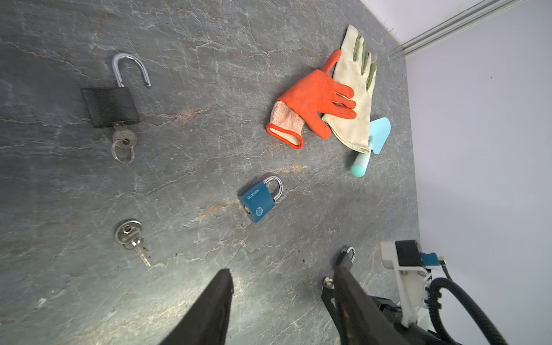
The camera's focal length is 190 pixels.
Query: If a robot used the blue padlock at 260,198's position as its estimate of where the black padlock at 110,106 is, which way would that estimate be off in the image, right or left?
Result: right
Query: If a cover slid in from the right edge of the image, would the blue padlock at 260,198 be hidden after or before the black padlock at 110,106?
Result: before
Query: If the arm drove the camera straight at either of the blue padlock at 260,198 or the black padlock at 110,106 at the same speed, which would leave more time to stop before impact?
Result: the blue padlock
